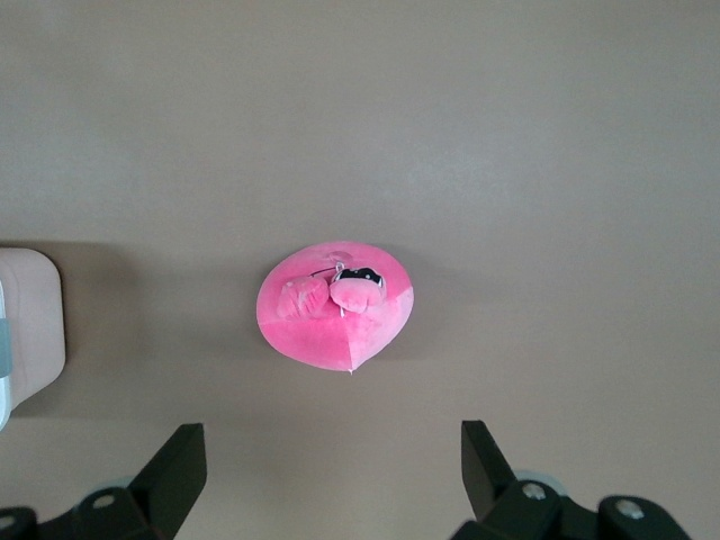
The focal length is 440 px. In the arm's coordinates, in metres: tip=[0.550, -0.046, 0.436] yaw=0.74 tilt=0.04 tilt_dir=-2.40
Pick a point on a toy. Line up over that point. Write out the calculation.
Toy: at (335, 300)
Going straight down, the gripper lands at: (359, 301)
Gap right in the image ≈ -0.024 m
Gap up in the image ≈ -0.001 m
Image right, in the arm's axes = (cos(yaw), sin(yaw)) = (cos(0.74), sin(0.74)) = (0.738, 0.674)
Image up, in the arm's axes = (-sin(yaw), cos(yaw)) = (-0.674, 0.738)
Move = gap right × image right + gap up × image up = -0.024 × (0.738, 0.674) + (-0.001) × (-0.674, 0.738) = (-0.017, -0.017) m
Goal = tip + move = (0.550, -0.046) + (-0.017, -0.017) = (0.533, -0.063) m
Distance to move = √((-0.017)² + (-0.017)²) = 0.024 m
Lined up before moving (within 0.02 m)? 0.024 ≥ 0.02, so no
